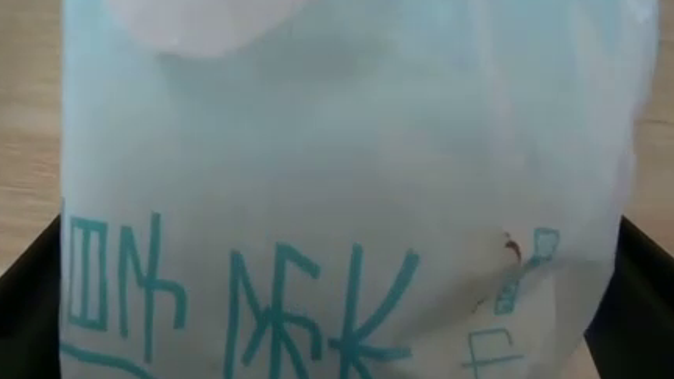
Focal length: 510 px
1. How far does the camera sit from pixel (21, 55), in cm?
Along the camera's viewing axis, pixel (21, 55) is 13.4 centimetres out.
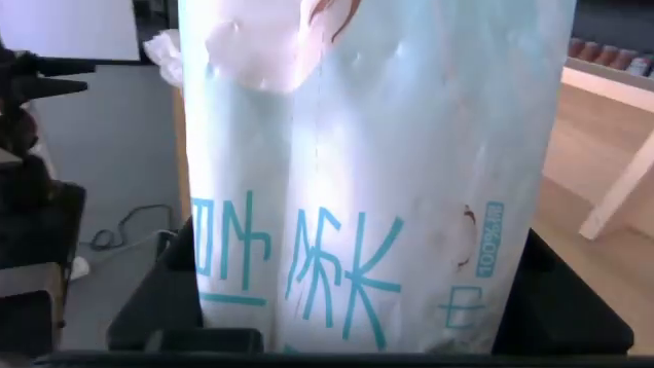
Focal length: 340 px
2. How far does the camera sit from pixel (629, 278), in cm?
Along the camera's viewing axis, pixel (629, 278) is 31.6 centimetres out.
